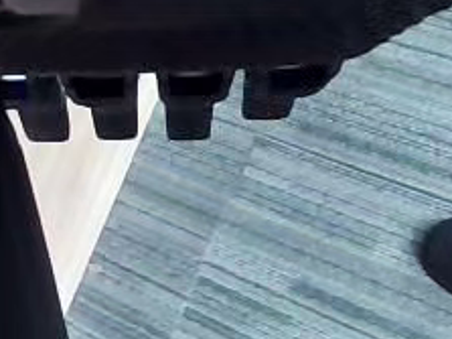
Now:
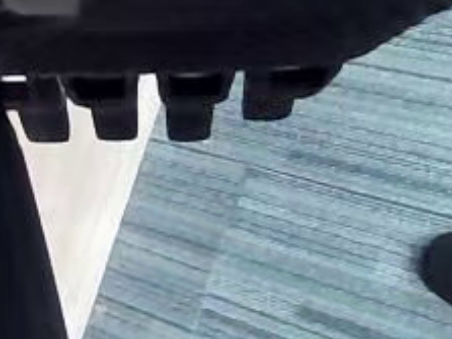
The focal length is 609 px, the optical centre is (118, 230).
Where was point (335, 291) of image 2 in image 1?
[332, 268]
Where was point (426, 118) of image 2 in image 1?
[442, 101]
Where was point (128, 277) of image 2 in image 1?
[125, 238]
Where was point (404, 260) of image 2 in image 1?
[404, 243]
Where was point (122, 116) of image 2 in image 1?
on the gripper
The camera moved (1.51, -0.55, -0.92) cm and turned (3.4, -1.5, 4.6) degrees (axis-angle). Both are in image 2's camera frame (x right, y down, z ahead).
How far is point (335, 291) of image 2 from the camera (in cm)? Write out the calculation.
Match in image 1: (332, 268)
Lens distortion: small
Corrected for the turn = (332, 268) rotated by (-3.4, 1.5, -4.6) degrees = (355, 287)
Shift in x = 355 - 335 = 20 px
Pixels from centre = 355 - 118 = 237 px
Depth = (focal length × move right - pixels from centre × move ahead) / shift = (609 × 1.51 - 237 × (-0.92)) / 20 = (919.59 - (-218.04)) / 20 = 1137.63 / 20 = 56.9 cm
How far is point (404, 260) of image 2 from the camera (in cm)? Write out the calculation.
Match in image 1: (404, 243)
Lens distortion: small
Corrected for the turn = (404, 243) rotated by (-3.4, 1.5, -4.6) degrees = (426, 256)
Shift in x = 426 - 404 = 22 px
Pixels from centre = 426 - 118 = 308 px
Depth = (focal length × move right - pixels from centre × move ahead) / shift = (609 × 1.51 - 308 × (-0.92)) / 22 = (919.59 - (-283.36)) / 22 = 1202.95 / 22 = 54.7 cm
